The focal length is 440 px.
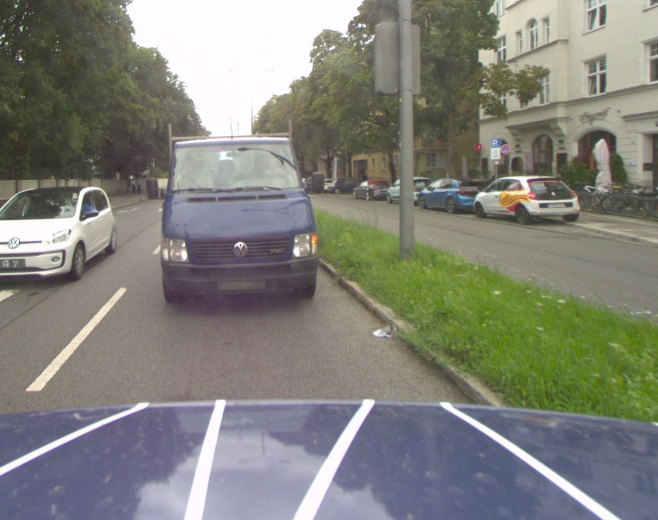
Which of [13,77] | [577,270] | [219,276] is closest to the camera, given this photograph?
[219,276]

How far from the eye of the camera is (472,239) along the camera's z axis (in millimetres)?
13204

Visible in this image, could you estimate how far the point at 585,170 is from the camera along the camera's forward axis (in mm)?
24613

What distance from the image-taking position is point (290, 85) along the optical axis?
47.3 metres

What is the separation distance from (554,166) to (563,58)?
6.16m

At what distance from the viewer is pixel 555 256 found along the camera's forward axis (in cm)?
1092

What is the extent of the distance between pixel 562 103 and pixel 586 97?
47.5 inches

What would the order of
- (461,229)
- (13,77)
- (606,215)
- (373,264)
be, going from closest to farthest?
(373,264)
(13,77)
(461,229)
(606,215)

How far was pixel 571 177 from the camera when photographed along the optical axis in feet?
83.1

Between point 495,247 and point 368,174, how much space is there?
51.2 metres

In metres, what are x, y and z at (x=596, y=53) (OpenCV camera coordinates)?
(13.50, -11.02, 25.56)

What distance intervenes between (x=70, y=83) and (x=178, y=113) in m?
25.4

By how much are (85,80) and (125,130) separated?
13.8m

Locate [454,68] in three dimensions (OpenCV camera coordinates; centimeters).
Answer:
(642, -1027, 2434)

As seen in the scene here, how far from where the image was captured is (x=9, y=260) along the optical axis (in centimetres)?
545

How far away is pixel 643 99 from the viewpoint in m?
23.6

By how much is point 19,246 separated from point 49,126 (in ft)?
39.6

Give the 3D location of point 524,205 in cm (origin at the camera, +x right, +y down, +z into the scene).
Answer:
(591, -190, 1585)

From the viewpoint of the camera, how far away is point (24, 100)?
524 inches

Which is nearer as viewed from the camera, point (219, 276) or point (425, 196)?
point (219, 276)

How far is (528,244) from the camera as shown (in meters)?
12.7

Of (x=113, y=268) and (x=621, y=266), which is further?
(x=621, y=266)

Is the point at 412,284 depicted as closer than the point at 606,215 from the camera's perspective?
Yes
